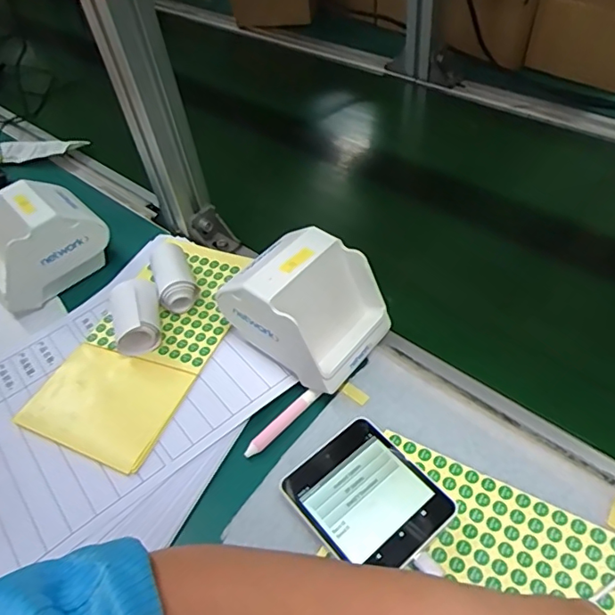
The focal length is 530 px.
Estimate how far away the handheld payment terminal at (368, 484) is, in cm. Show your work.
Edge pixels: (315, 452), (416, 555)
Physical size ≈ 10.1 cm
Apparent size = sqrt((416 - 315)^2 + (555 - 452)^2) = 144 px
Depth = focal length * physical size / apparent size = 530 * 10.1 / 144 = 37.2 cm
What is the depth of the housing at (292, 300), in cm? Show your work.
Edge pixels: (258, 256), (368, 355)
Physical size ≈ 12.4 cm
Apparent size = sqrt((368 - 258)^2 + (355 - 256)^2) = 148 px
Depth = focal length * physical size / apparent size = 530 * 12.4 / 148 = 44.4 cm
